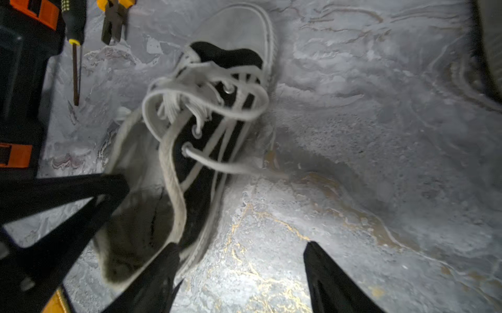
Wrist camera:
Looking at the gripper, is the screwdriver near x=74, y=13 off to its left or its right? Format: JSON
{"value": "left"}
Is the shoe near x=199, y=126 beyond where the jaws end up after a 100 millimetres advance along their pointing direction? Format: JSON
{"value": false}
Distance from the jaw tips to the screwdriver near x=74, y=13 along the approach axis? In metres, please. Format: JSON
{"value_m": 0.289}
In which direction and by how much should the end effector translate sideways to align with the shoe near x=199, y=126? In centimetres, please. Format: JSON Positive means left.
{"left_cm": 3.5}
